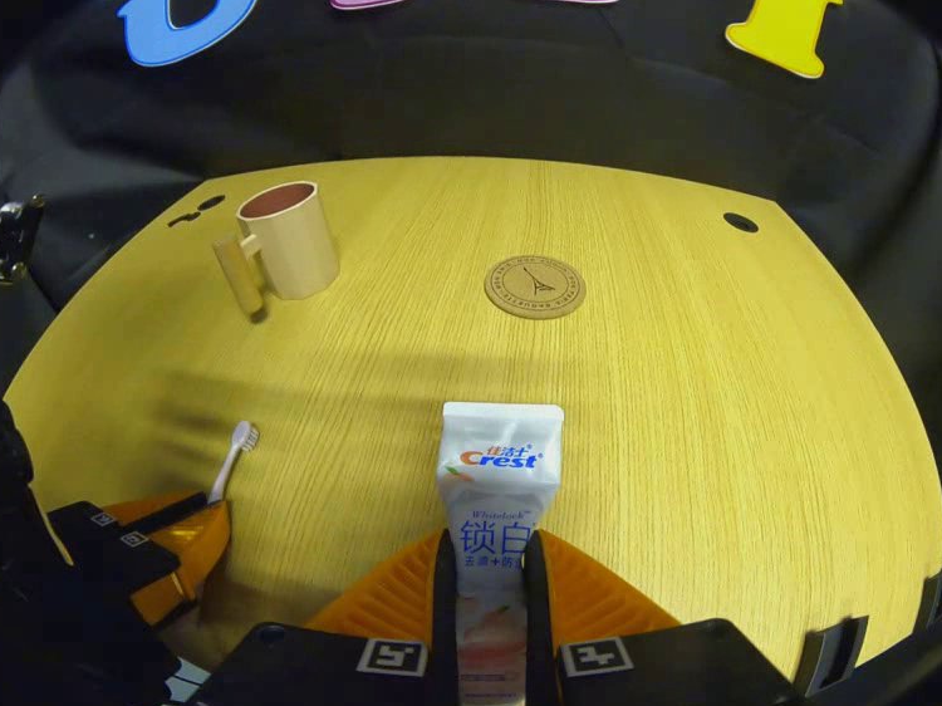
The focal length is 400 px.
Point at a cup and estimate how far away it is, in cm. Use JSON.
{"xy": [286, 235], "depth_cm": 29.6}
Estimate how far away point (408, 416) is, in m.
0.261
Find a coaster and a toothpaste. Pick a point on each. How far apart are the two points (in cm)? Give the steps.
Coaster: pixel (531, 283), depth ≈ 34.8 cm
Toothpaste: pixel (499, 474), depth ≈ 12.4 cm
Gap across the image ≈ 12.4 cm
Depth gap = 34.8 − 12.4 = 22.4 cm
Total distance = √(gap across the image² + depth gap²) = √(12.4² + 22.4²) = 25.6 cm
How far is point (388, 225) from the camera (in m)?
0.430
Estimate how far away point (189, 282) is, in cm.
38.2
